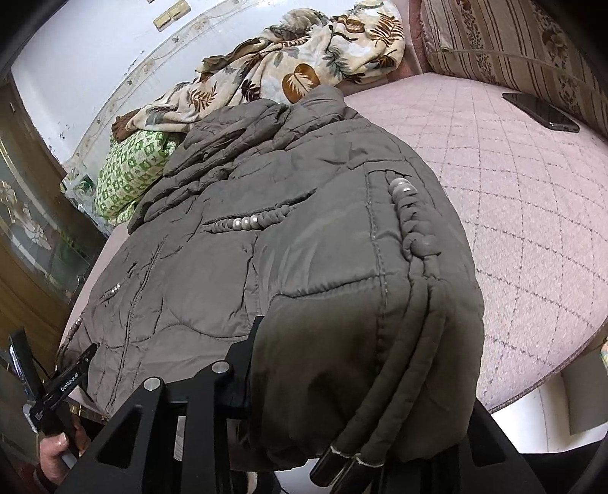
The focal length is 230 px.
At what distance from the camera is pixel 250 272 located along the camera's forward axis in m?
0.136

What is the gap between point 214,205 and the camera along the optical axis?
244 millimetres

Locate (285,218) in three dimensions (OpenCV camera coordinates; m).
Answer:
(-0.010, -0.029, 0.155)

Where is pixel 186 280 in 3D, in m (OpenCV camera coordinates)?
(-0.084, 0.013, 0.158)

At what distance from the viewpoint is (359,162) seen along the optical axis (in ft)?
0.522

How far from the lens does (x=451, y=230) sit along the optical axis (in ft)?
0.300

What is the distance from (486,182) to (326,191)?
12.9cm

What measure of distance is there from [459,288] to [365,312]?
0.033 meters

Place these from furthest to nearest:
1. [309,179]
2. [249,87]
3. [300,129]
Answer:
[249,87] → [300,129] → [309,179]

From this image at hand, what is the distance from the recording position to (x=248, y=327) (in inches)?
4.60

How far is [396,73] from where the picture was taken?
1.548 ft

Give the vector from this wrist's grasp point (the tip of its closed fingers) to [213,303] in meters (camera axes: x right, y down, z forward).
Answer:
(-0.053, -0.012, 0.004)

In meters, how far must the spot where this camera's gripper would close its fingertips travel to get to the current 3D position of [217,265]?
0.072

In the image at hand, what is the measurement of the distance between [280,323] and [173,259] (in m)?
0.163

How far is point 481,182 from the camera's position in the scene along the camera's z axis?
13.3 cm

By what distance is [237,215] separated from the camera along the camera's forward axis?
0.190 meters

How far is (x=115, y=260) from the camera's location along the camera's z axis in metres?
0.336

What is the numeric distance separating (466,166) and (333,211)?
141mm

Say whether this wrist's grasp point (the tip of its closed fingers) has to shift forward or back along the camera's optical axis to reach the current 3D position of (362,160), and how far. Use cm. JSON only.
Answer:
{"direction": "forward", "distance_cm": 2.9}

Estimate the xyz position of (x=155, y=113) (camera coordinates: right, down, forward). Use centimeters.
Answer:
(-47.4, -48.9, 53.8)

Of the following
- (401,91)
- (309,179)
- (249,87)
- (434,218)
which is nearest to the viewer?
(434,218)

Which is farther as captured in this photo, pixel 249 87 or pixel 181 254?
pixel 249 87

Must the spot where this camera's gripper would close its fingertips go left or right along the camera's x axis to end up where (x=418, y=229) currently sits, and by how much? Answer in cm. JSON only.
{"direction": "right", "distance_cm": 4.6}

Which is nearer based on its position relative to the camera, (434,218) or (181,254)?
(434,218)

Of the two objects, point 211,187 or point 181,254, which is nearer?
point 181,254

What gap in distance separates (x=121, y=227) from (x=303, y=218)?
89.8 cm

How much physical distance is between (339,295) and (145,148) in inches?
31.24
